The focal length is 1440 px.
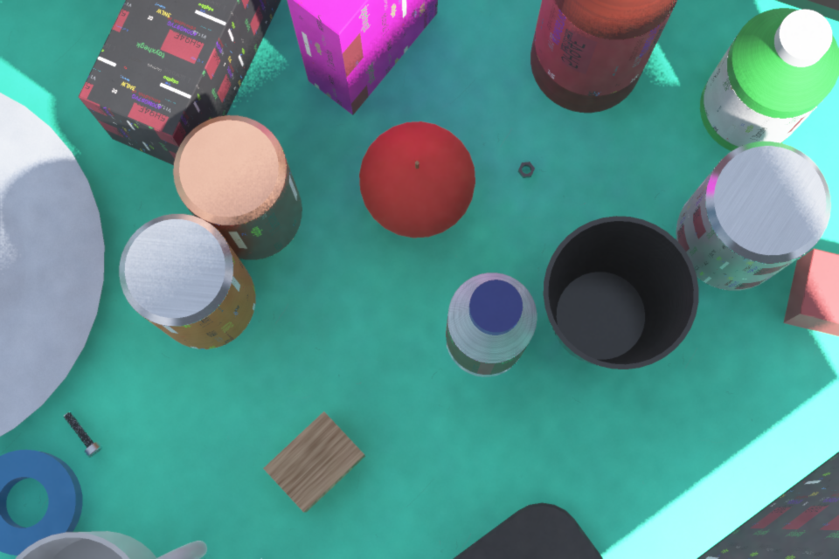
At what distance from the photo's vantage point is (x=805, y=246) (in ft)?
2.772

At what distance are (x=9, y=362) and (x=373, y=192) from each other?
0.262m

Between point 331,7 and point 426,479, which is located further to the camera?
point 426,479

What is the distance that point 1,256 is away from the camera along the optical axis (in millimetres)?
952

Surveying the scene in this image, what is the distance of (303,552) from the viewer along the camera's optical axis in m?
0.924

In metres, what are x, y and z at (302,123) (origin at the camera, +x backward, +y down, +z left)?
(-0.970, -0.105, 0.078)

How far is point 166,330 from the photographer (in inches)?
33.92

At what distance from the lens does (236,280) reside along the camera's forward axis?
85.0 cm

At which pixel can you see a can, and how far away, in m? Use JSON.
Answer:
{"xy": [239, 185], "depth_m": 0.838}

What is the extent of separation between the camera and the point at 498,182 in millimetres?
963

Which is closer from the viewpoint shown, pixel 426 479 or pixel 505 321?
pixel 505 321

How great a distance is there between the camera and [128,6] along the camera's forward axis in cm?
88.0

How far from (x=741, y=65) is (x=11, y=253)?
0.483 m

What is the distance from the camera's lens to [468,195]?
913mm

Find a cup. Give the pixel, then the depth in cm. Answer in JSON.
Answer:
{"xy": [620, 293], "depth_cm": 94.7}

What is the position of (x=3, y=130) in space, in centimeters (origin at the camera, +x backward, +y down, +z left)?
(-95.6, -9.9, 27.6)

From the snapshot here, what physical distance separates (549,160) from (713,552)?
28.9 cm

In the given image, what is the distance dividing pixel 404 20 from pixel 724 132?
221mm
